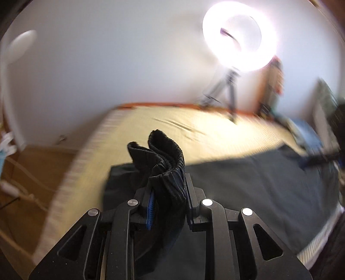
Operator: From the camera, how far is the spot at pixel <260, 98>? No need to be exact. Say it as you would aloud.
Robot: Four hundred sixty-five millimetres.
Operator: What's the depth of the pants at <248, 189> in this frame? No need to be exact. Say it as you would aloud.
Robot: One hundred eighty-three millimetres.
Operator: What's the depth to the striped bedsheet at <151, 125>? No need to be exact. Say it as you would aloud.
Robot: Three hundred fifty-six millimetres.
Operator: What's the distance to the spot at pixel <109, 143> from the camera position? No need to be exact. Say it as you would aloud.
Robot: Two hundred eighty-seven millimetres.
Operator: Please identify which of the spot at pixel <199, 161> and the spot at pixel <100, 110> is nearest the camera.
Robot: The spot at pixel <199, 161>.
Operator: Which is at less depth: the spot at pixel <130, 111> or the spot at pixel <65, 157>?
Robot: The spot at pixel <130, 111>.
